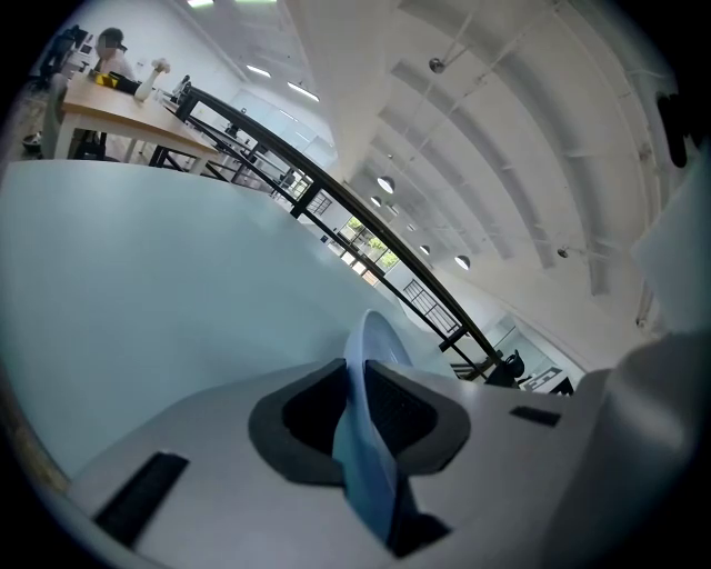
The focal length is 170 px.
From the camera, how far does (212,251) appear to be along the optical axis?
0.197 metres

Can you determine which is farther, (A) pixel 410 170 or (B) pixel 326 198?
(B) pixel 326 198

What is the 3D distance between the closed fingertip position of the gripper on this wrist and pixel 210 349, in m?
0.135

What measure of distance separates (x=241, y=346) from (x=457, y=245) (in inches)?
268.91

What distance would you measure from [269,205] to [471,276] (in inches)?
258.48

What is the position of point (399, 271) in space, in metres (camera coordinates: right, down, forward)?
(1.933, -0.358, 7.240)

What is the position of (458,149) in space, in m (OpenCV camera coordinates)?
(2.167, -2.756, 2.675)

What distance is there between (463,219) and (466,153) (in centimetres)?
214.0

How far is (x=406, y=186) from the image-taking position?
508.1 centimetres

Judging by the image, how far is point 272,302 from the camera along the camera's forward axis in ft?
0.747

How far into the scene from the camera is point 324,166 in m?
4.506

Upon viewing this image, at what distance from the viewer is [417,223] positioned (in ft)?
19.712

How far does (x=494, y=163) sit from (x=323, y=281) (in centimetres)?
397.9

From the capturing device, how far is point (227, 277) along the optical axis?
191 millimetres

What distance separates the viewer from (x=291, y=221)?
2.039 feet

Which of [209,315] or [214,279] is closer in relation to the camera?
[209,315]

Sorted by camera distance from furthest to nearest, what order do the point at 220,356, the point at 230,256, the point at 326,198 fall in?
the point at 326,198
the point at 230,256
the point at 220,356

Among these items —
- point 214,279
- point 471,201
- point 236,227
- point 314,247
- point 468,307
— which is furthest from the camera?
point 468,307

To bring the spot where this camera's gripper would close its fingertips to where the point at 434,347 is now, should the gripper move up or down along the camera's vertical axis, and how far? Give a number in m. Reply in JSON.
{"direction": "down", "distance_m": 0.294}

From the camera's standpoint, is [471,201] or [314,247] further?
[471,201]

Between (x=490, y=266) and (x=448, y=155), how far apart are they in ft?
12.686

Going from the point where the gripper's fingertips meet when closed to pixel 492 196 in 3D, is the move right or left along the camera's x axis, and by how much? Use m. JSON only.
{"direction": "right", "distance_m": 3.123}

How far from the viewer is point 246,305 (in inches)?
7.33

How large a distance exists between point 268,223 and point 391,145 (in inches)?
206.06

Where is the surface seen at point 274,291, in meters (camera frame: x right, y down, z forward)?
(-0.128, 0.019, 0.250)

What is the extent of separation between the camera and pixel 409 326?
0.728 m

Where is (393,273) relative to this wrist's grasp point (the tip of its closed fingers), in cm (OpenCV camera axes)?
(170.3, -31.6, 725.7)
